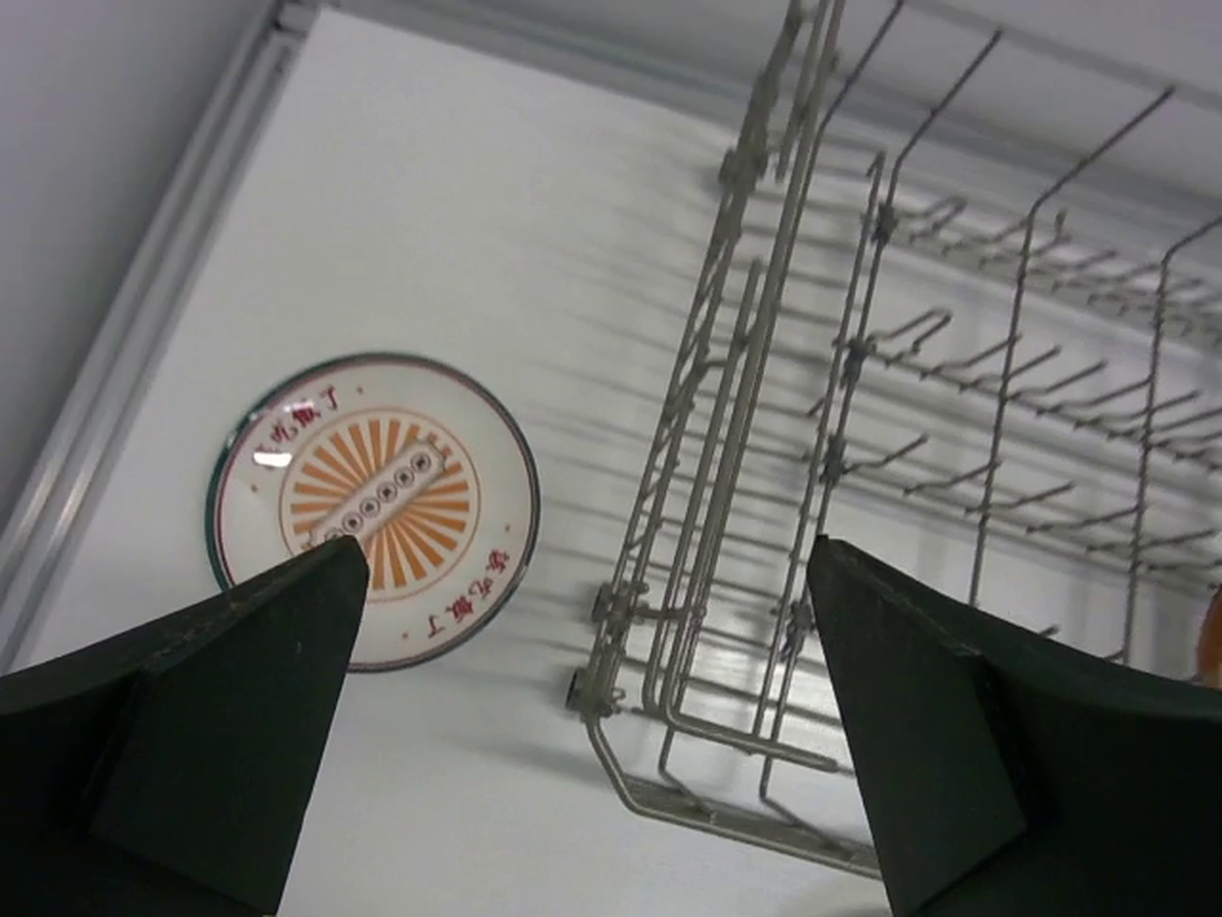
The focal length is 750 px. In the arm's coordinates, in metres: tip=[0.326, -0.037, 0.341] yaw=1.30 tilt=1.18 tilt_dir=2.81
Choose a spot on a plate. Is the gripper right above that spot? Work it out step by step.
Plate: pixel (388, 449)
Spot straight below the gripper: (527, 650)
Gap right in the image ≈ -0.092 m
Gap up in the image ≈ 0.122 m
Image right, in the arm's axes = (cos(yaw), sin(yaw)) = (cos(1.30), sin(1.30)) = (0.267, 0.964)
Image up, in the arm's axes = (-sin(yaw), cos(yaw)) = (-0.964, 0.267)
Move = gap right × image right + gap up × image up = -0.092 × (0.267, 0.964) + 0.122 × (-0.964, 0.267) = (-0.142, -0.056) m
Target = tip + move = (0.326, -0.037) + (-0.142, -0.056) = (0.184, -0.093) m
Distance to move = √((-0.142)² + (-0.056)²) = 0.153 m
Lined up (within 0.02 m)? 0.153 ≥ 0.02, so no
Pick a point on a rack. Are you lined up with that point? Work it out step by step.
Rack: pixel (829, 402)
Spot straight below the gripper: (527, 650)
Gap right in the image ≈ 0.192 m
Gap up in the image ≈ 0.157 m
Image right, in the arm's axes = (cos(yaw), sin(yaw)) = (cos(1.30), sin(1.30)) = (0.267, 0.964)
Image up, in the arm's axes = (-sin(yaw), cos(yaw)) = (-0.964, 0.267)
Move = gap right × image right + gap up × image up = 0.192 × (0.267, 0.964) + 0.157 × (-0.964, 0.267) = (-0.100, 0.227) m
Target = tip + move = (0.326, -0.037) + (-0.100, 0.227) = (0.226, 0.190) m
Distance to move = √((-0.100)² + 0.227²) = 0.248 m
Lined up (within 0.02 m)? 0.248 ≥ 0.02, so no
